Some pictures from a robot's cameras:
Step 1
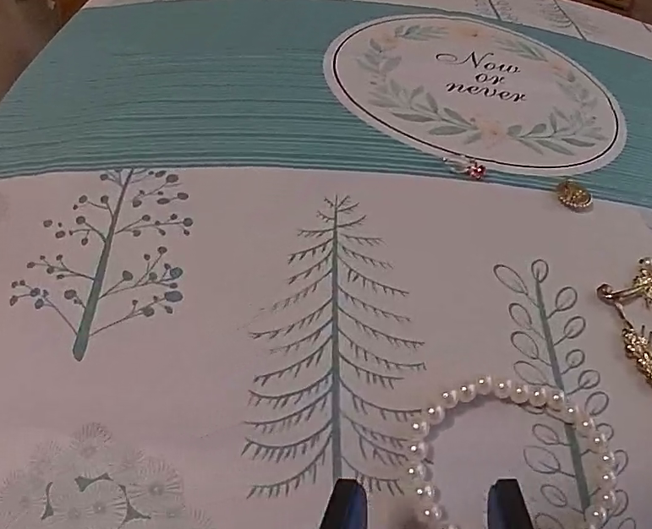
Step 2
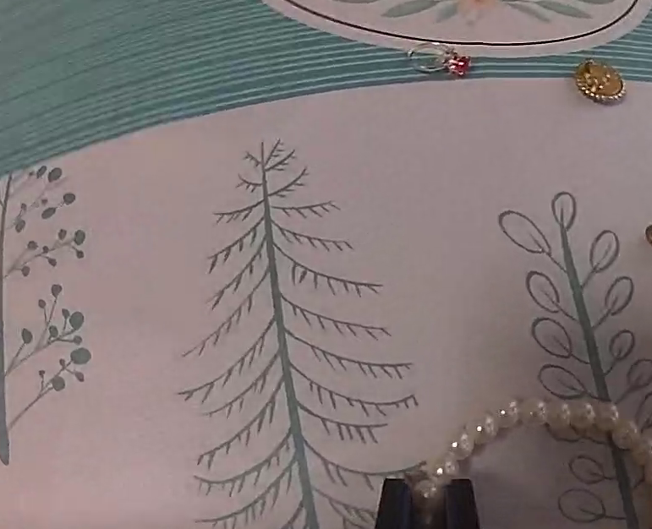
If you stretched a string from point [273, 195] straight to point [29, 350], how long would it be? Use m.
Best guess: 0.094 m.
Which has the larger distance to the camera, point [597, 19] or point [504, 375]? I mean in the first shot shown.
Point [597, 19] is farther.
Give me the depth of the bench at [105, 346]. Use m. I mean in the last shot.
Maybe 0.146 m.
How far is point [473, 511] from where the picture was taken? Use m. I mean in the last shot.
Roughly 0.098 m from the viewpoint.
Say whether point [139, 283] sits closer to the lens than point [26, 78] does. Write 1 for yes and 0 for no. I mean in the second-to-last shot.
1
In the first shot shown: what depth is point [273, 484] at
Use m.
Roughly 0.154 m from the viewpoint.
